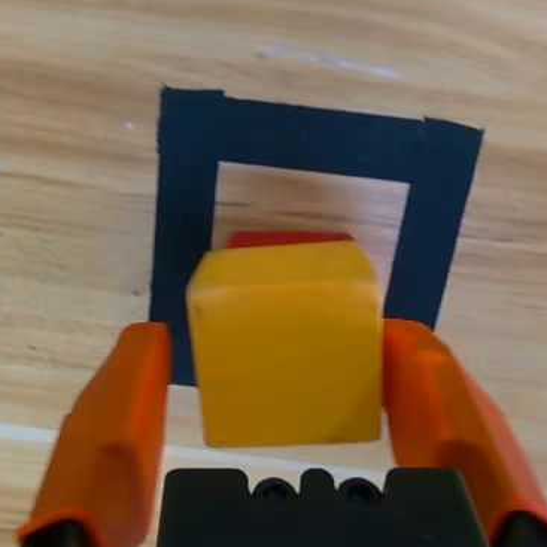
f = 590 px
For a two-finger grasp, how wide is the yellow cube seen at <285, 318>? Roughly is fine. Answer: 0.04 m, roughly.
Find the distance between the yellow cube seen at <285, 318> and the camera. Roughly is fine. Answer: About 0.12 m from the camera.
